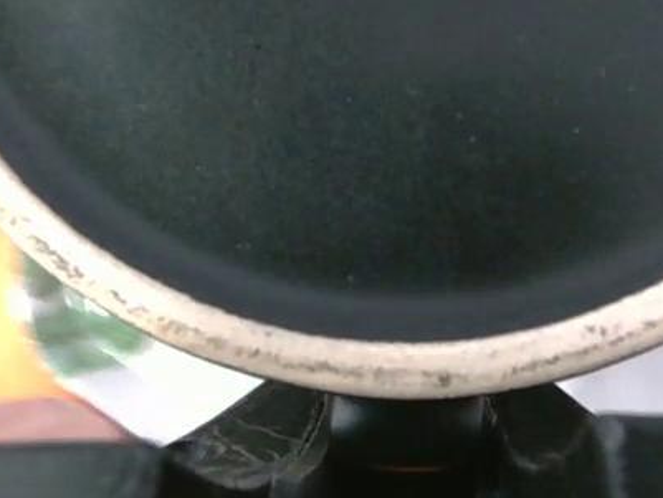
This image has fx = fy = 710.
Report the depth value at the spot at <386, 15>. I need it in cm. ~6.9 cm
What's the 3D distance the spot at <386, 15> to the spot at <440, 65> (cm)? ~0.7 cm
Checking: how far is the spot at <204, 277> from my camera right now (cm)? ~7.2 cm
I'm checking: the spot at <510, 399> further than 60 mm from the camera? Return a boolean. true
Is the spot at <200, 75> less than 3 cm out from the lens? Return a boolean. false
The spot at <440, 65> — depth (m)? ~0.068 m
